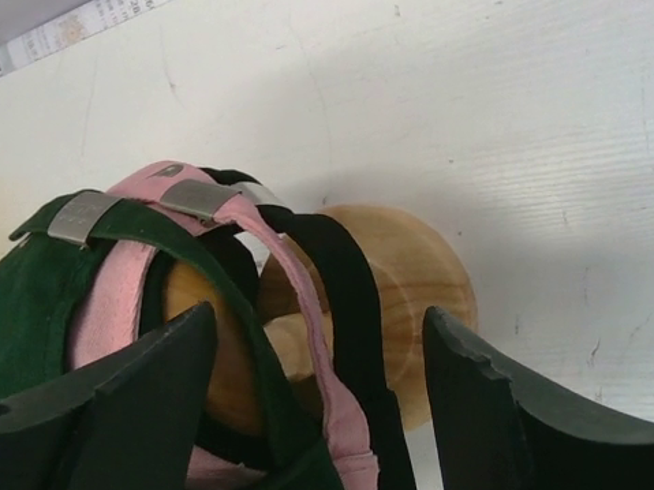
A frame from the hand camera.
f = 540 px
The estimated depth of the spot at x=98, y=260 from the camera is 16cm.
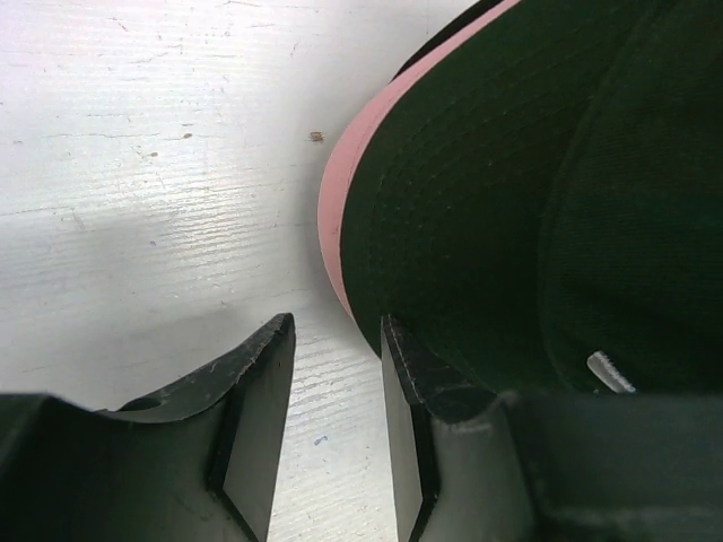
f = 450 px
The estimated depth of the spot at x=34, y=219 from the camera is 16cm.
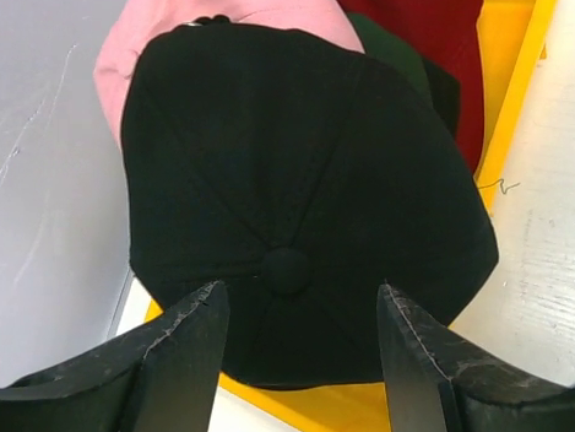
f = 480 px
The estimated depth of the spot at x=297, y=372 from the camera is 20cm.
